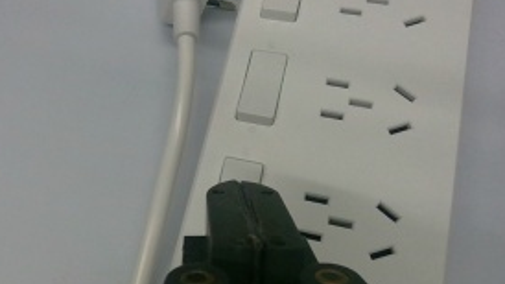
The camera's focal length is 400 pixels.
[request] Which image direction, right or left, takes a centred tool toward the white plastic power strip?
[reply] right
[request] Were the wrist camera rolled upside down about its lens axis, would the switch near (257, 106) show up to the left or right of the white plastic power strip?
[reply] right
